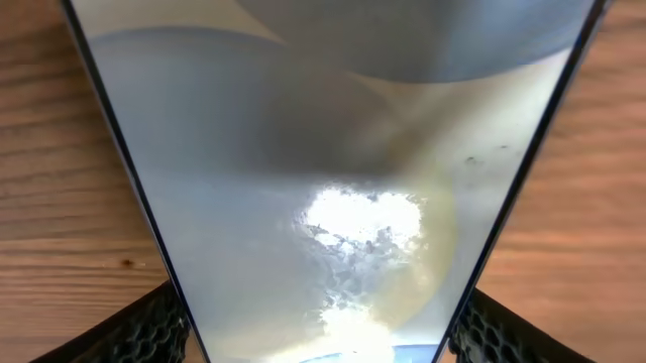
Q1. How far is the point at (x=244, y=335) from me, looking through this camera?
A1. 0.092 metres

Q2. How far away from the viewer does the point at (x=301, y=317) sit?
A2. 0.088 metres

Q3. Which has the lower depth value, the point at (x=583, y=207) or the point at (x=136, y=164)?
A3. the point at (x=136, y=164)

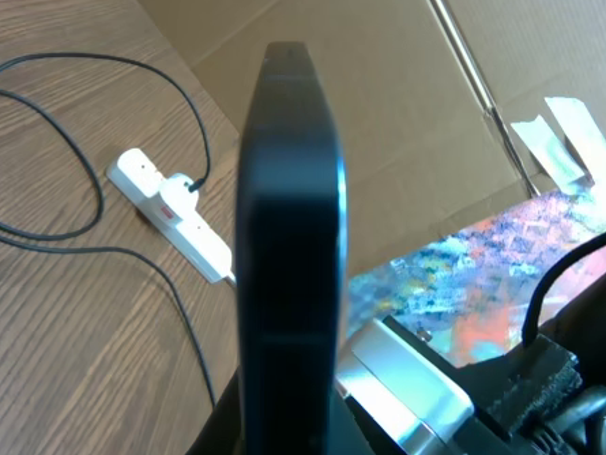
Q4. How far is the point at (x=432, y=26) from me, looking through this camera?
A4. 0.780 metres

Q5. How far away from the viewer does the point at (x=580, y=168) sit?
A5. 0.886 metres

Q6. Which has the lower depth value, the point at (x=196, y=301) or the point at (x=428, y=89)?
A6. the point at (x=196, y=301)

